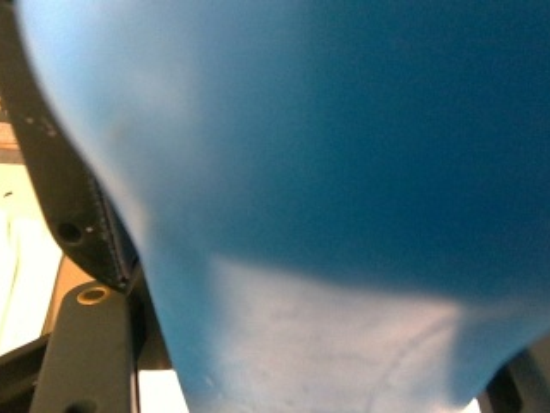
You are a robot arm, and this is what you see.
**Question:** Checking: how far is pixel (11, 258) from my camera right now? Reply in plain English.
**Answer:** Seen from the camera, pixel (11, 258) lies at a depth of 12.6 inches.

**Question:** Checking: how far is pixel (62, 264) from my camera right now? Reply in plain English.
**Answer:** Seen from the camera, pixel (62, 264) lies at a depth of 13.7 inches.

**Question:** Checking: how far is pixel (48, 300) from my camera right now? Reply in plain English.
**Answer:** Seen from the camera, pixel (48, 300) lies at a depth of 12.6 inches.

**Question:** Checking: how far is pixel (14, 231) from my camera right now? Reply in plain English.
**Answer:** Seen from the camera, pixel (14, 231) lies at a depth of 13.6 inches.

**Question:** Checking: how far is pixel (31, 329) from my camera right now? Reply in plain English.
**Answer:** Seen from the camera, pixel (31, 329) lies at a depth of 11.8 inches.

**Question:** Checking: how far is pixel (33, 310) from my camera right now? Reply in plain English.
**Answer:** Seen from the camera, pixel (33, 310) lies at a depth of 12.1 inches.

